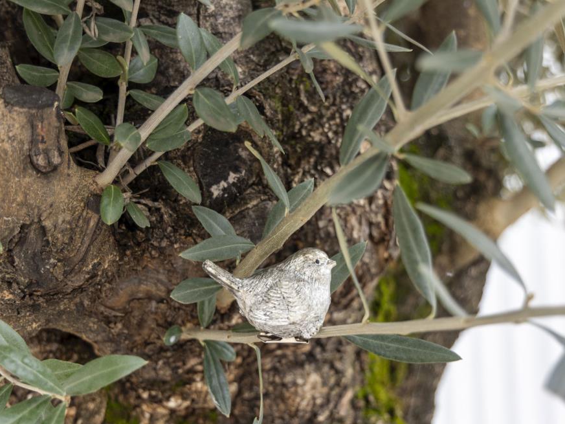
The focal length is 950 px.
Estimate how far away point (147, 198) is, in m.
0.626
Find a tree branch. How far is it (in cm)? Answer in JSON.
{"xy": [441, 323], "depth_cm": 42.5}
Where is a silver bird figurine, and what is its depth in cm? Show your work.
Pixel: (282, 295)
Endpoints: (212, 278), (329, 295)
Apparent size = √((329 - 212)² + (295 - 278)²) = 118 px
True size ≈ 6.5 cm
Depth = focal length × true size / apparent size = 950 × 6.5 / 118 = 52.3 cm
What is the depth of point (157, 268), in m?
0.632
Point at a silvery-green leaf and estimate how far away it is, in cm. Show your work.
Pixel: (413, 245)
Endpoints: (395, 186), (432, 305)
Apparent size = √((432 - 395)² + (305 - 186)²) = 125 px
True size ≈ 5.8 cm
Depth = focal length × true size / apparent size = 950 × 5.8 / 125 = 44.1 cm
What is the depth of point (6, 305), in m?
0.562
